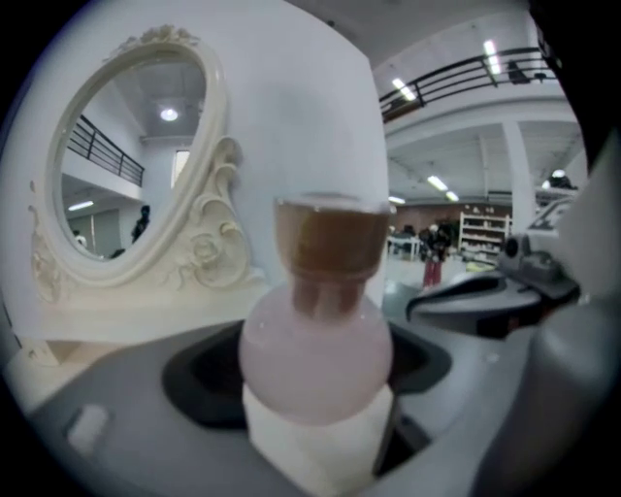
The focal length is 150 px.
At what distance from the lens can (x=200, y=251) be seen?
22.8 cm

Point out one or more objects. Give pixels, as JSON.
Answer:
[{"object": "pink small container", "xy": [316, 353]}]

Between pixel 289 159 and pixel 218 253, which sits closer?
pixel 218 253

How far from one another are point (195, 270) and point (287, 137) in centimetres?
38.2

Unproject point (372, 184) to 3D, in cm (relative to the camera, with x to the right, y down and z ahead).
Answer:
(22.9, -24.4, 51.0)

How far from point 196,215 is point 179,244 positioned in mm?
62

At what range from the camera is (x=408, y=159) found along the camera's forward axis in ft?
8.861

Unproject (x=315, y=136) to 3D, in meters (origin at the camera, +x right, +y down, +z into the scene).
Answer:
(0.011, -0.330, 0.368)

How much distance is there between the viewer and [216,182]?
0.777 ft

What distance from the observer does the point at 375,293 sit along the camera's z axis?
60.9cm

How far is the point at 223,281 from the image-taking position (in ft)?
0.874

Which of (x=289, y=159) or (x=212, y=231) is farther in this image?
(x=289, y=159)

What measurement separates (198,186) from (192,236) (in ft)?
0.302

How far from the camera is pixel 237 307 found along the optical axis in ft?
0.843

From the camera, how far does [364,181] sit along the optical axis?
48.6 cm

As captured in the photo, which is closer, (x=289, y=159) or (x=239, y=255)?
(x=239, y=255)

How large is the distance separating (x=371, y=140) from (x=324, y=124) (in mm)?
231

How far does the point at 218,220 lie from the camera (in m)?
0.251
